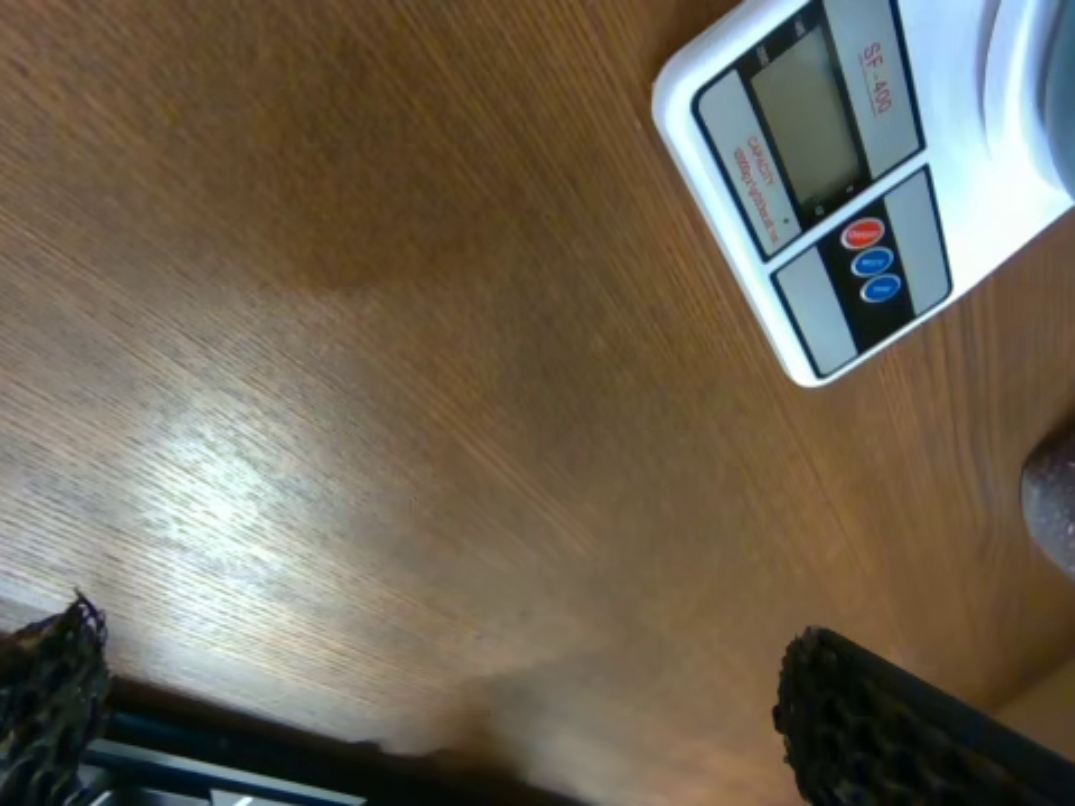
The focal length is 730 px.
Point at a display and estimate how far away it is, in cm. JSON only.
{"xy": [796, 86], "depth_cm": 19.2}
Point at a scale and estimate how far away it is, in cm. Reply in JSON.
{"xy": [849, 108], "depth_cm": 20.1}
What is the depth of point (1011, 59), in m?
0.194
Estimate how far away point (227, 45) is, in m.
0.155
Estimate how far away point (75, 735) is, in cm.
8.8
